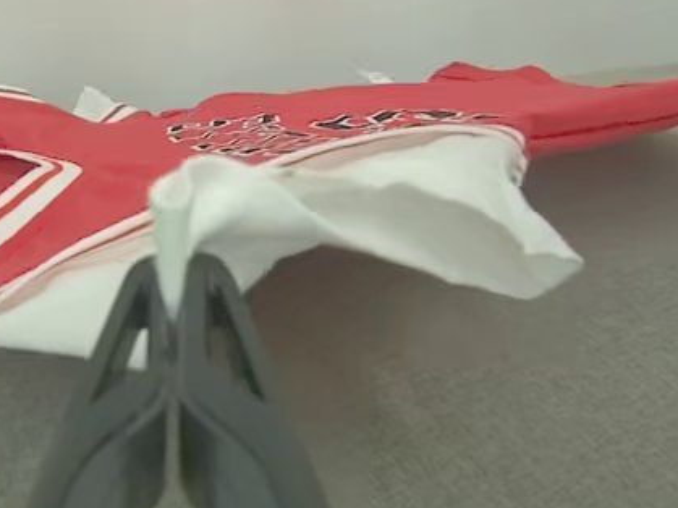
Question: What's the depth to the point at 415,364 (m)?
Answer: 0.271 meters

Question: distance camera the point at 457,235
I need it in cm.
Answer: 18.9 centimeters

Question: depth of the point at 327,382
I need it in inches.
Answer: 10.0 inches

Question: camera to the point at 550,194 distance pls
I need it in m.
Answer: 0.406 meters

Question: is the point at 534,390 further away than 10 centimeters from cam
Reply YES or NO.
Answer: YES

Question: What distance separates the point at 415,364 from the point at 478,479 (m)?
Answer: 0.045 meters

